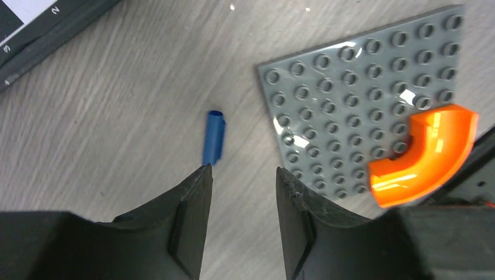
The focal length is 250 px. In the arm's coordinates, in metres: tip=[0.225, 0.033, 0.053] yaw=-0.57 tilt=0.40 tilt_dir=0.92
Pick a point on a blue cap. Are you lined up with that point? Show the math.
Blue cap: pixel (215, 122)
Where the gripper would land: (242, 137)
Gap right in the image ≈ -0.019 m
Gap up in the image ≈ 0.016 m
Image right, in the arm's axes = (cos(yaw), sin(yaw)) = (cos(-0.57), sin(-0.57)) = (0.842, -0.540)
Image up, in the arm's axes = (-sin(yaw), cos(yaw)) = (0.540, 0.842)
Move = gap right × image right + gap up × image up = -0.019 × (0.842, -0.540) + 0.016 × (0.540, 0.842) = (-0.007, 0.024) m
Goal = tip + move = (0.225, 0.033) + (-0.007, 0.024) = (0.218, 0.057) m
Distance to move = √((-0.007)² + 0.024²) = 0.025 m
Lined up (within 0.02 m)? 0.025 ≥ 0.02, so no
